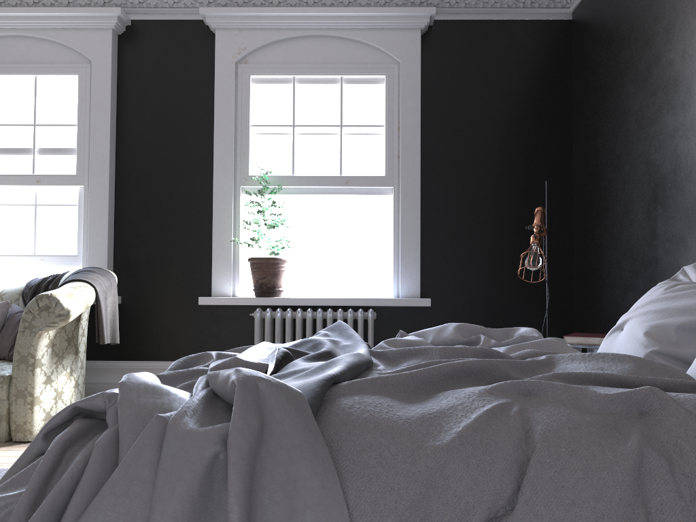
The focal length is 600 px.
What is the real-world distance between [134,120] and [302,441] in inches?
195

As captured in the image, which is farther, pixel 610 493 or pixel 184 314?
pixel 184 314

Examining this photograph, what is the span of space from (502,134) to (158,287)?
3.42 m

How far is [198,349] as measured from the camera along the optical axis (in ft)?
17.9

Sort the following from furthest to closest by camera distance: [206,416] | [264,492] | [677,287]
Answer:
[677,287] > [206,416] > [264,492]

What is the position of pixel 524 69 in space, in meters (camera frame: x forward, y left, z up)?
(5.50, -1.61, 1.86)

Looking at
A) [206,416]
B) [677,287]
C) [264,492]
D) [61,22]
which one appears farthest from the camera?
[61,22]

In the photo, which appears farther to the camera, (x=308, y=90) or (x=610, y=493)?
(x=308, y=90)

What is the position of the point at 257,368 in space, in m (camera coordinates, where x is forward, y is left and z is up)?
(1.52, 0.23, -0.24)

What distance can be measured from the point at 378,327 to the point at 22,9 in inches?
166

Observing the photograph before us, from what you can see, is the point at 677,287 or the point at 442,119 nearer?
the point at 677,287

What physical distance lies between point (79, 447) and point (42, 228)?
468 centimetres

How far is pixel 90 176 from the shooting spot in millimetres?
5377

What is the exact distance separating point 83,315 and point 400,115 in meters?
3.10

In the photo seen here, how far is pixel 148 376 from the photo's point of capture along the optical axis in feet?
5.35

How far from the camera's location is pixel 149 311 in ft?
17.9

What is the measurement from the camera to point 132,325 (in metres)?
5.46

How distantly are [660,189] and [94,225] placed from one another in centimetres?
452

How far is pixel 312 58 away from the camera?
543 cm

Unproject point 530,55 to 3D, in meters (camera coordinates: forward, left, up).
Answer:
(5.50, -1.66, 1.99)

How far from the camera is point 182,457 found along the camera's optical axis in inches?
47.7

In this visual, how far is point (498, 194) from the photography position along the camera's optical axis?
5.46 metres

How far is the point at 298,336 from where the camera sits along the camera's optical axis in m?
5.05
